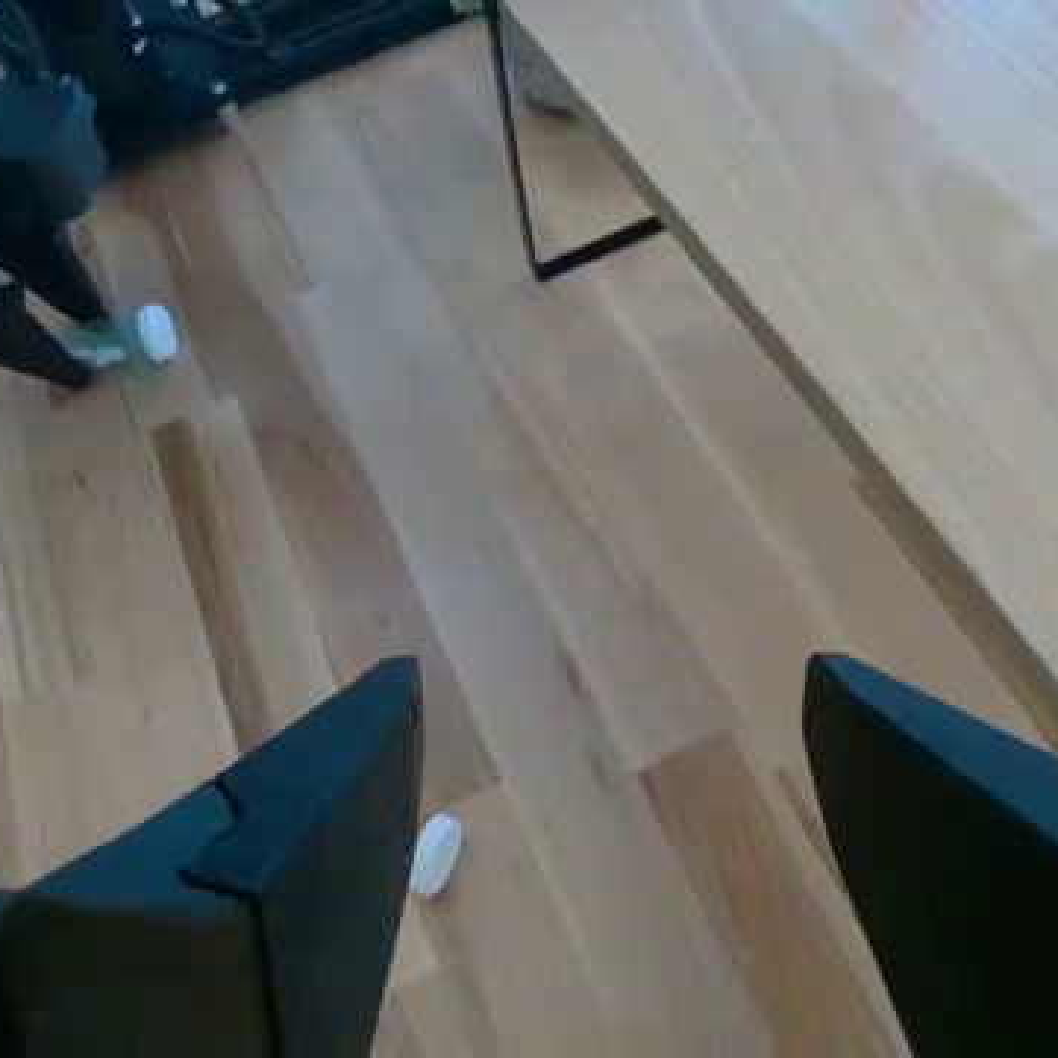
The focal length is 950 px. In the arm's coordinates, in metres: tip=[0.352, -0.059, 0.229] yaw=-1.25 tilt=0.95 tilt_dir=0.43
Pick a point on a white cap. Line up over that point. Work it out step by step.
White cap: at (157, 336)
Going straight down, the gripper lands at: (677, 984)
Offset right in the picture ≈ -0.233 m
Offset up in the picture ≈ 0.295 m
Picture right, in the arm's axes = (cos(yaw), sin(yaw)) = (cos(-1.25), sin(-1.25)) = (0.315, -0.949)
Picture up, in the arm's axes = (-sin(yaw), cos(yaw)) = (0.949, 0.315)
Move = offset right × picture right + offset up × picture up = -0.233 × (0.315, -0.949) + 0.295 × (0.949, 0.315) = (0.207, 0.314) m
New position = tip + move = (0.352, -0.059) + (0.207, 0.314) = (0.559, 0.255) m
Length of the move = √(0.207² + 0.314²) = 0.376 m
Lined up before moving (within 0.02 m)? 0.376 ≥ 0.02, so no
